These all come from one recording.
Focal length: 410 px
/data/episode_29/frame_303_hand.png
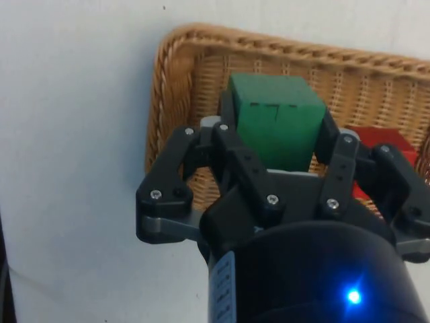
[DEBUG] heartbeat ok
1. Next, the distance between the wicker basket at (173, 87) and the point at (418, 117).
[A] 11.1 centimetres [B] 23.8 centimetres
[B]
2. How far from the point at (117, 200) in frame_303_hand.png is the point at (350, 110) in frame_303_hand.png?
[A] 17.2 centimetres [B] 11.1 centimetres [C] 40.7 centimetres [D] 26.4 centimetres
[D]
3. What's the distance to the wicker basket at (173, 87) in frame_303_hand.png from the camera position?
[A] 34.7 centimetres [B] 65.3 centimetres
[A]
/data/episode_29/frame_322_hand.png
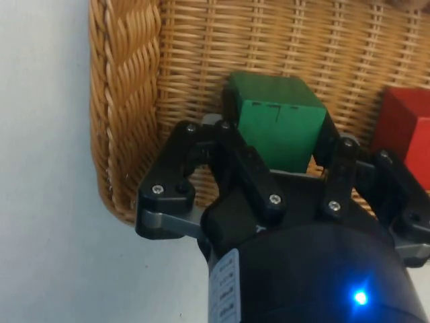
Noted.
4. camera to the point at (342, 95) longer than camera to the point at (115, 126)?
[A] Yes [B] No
[A]
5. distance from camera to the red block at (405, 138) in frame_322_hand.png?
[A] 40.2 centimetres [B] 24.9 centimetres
[B]
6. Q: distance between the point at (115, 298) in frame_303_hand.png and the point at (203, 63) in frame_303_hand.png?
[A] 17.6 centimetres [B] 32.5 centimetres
[B]
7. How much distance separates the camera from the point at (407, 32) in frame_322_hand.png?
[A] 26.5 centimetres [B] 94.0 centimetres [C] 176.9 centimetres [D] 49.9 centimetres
[A]
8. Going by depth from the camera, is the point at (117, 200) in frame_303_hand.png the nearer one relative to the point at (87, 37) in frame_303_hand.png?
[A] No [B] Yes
[A]
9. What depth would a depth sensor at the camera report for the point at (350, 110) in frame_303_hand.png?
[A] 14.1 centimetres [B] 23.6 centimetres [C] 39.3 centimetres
[C]
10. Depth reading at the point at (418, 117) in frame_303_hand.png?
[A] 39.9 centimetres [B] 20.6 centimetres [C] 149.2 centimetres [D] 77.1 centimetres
[A]
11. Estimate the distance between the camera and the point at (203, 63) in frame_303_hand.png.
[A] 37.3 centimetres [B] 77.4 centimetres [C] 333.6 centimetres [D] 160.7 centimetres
[A]
